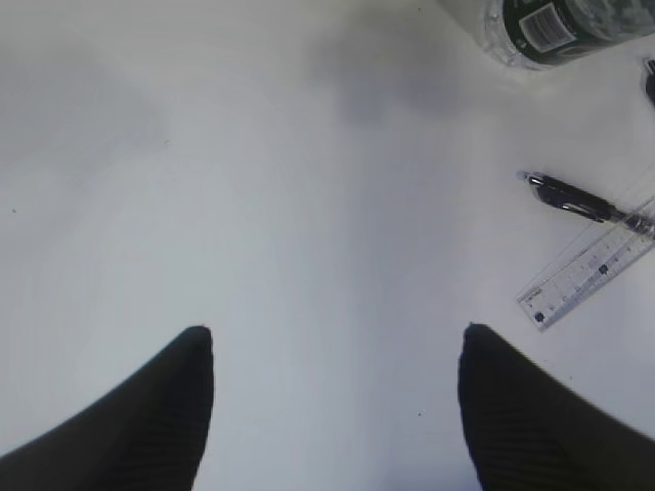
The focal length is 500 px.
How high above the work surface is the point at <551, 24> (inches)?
Roughly 2.6 inches.

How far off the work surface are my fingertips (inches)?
Roughly 7.3 inches.

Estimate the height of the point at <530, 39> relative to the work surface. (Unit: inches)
Roughly 1.7 inches.

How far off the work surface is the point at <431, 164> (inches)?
Roughly 0.0 inches.

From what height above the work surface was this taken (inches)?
Roughly 11.8 inches.

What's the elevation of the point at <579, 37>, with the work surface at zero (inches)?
Roughly 2.9 inches.

